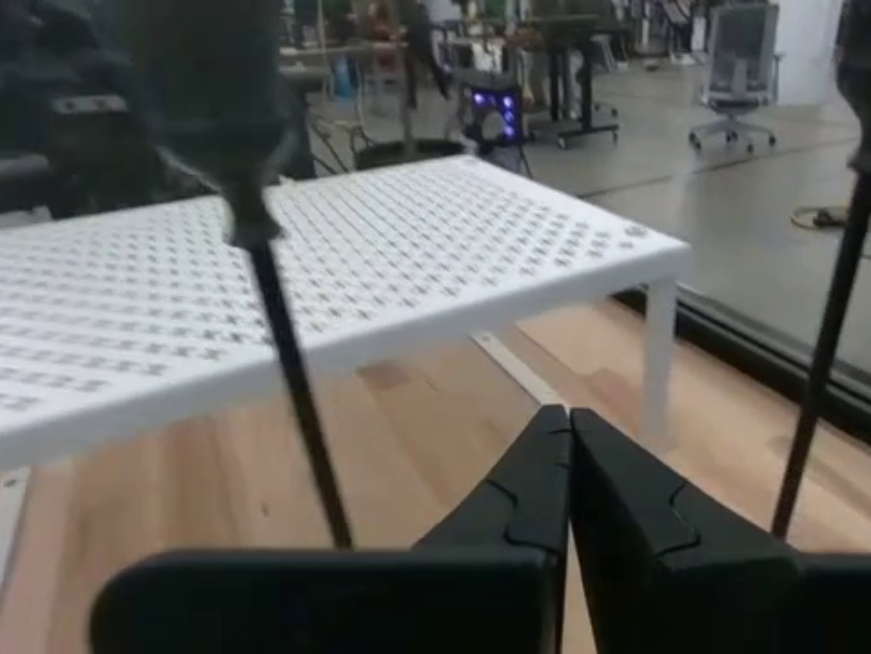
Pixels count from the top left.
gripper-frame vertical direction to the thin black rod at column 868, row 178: up
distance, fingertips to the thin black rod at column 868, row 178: 4.0 in
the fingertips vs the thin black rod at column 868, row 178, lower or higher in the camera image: lower
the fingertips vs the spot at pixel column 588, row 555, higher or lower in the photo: higher
